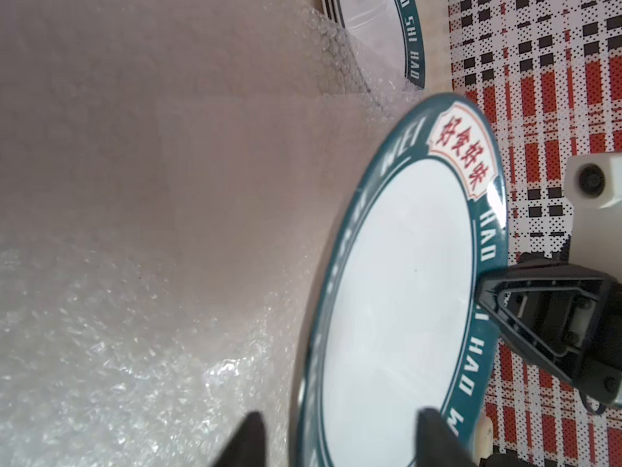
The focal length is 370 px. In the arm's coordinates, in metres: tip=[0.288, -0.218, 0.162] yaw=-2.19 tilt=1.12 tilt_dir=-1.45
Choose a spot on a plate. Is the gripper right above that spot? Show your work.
Plate: at (395, 322)
Going straight down, the gripper lands at: (77, 369)
Error right in the image ≈ 0.085 m
Error up in the image ≈ 0.020 m
Image right, in the arm's axes = (cos(yaw), sin(yaw)) = (cos(-2.19), sin(-2.19)) = (-0.580, -0.814)
Image up, in the arm's axes = (-sin(yaw), cos(yaw)) = (0.814, -0.580)
Move = error right × image right + error up × image up = 0.085 × (-0.580, -0.814) + 0.020 × (0.814, -0.580) = (-0.033, -0.081) m
Target = tip + move = (0.288, -0.218) + (-0.033, -0.081) = (0.255, -0.299) m
Distance to move = √((-0.033)² + (-0.081)²) = 0.087 m
Lined up (within 0.02 m)? 0.087 ≥ 0.02, so no
